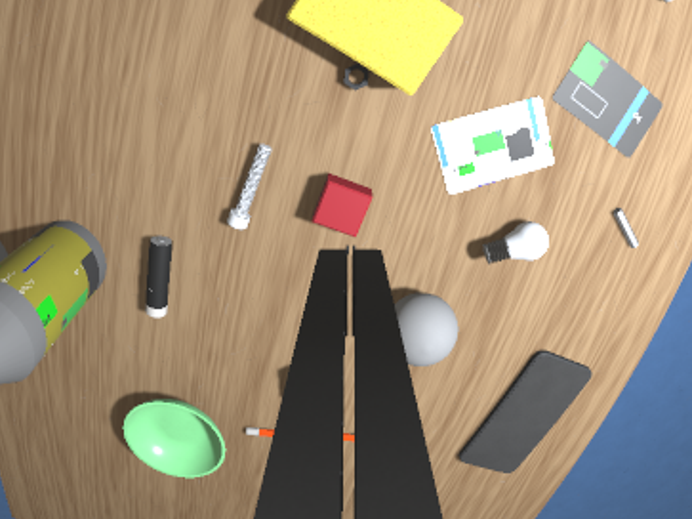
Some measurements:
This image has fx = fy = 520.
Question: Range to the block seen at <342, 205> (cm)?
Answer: 36.1 cm

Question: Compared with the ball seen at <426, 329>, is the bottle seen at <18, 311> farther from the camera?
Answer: no

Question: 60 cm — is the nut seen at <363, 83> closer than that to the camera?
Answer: yes

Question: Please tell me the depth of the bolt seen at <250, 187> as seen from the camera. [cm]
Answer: 36.5 cm

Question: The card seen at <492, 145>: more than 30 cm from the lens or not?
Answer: yes

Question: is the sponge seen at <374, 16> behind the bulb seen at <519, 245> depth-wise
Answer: no

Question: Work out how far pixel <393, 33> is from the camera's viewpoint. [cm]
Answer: 29.8 cm

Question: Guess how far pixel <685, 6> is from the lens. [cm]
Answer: 31.5 cm

